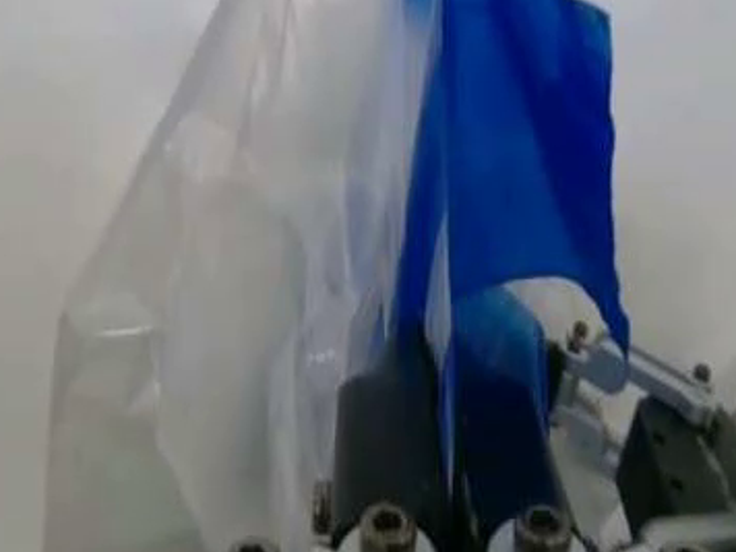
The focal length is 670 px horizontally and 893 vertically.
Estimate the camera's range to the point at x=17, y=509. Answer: Looks like 34.9 centimetres.
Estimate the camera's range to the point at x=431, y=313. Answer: Looks like 12.8 centimetres.
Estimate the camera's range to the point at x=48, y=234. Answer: Looks like 29.4 centimetres.
